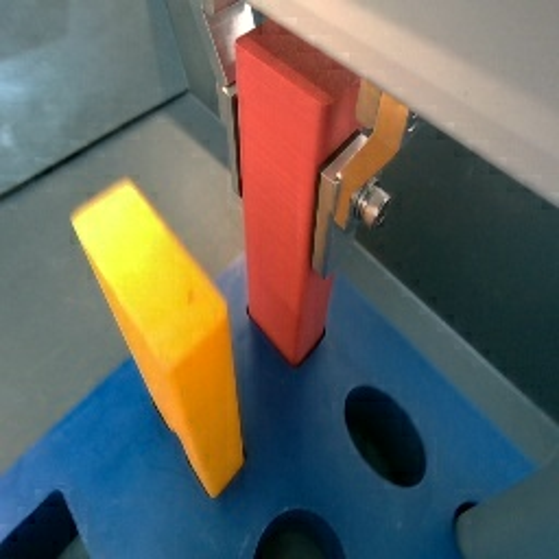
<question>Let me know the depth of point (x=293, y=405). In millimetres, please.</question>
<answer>about 182 millimeters</answer>
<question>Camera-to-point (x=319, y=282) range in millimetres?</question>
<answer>about 167 millimeters</answer>
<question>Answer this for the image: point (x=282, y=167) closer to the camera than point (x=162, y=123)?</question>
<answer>yep</answer>
